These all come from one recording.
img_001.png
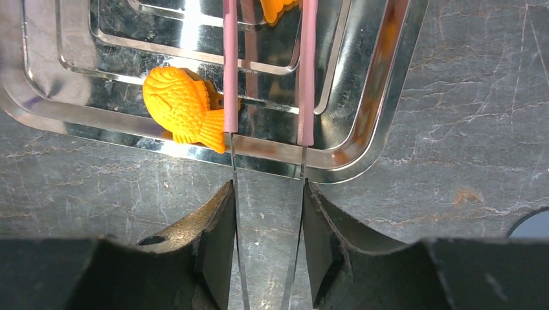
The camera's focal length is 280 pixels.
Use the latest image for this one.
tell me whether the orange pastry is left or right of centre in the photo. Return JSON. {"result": "left"}
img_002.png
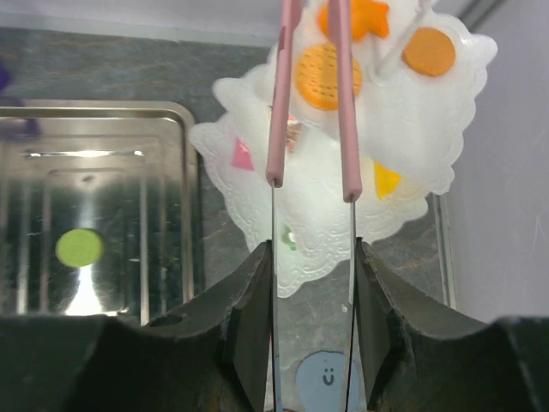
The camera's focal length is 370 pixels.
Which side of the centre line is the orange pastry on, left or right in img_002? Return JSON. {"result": "right"}
